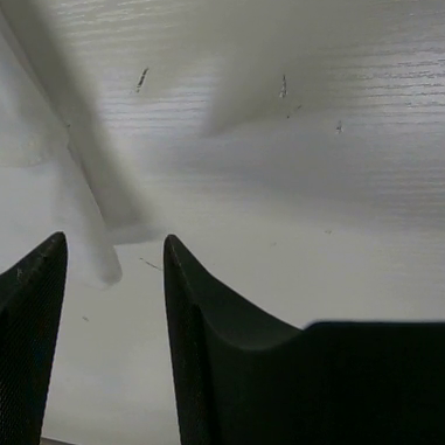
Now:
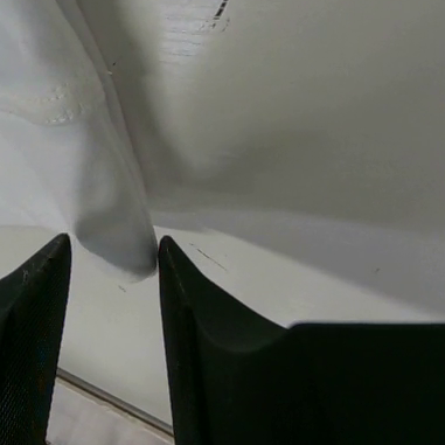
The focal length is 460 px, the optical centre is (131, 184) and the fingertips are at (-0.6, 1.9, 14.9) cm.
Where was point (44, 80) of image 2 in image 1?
[25, 131]
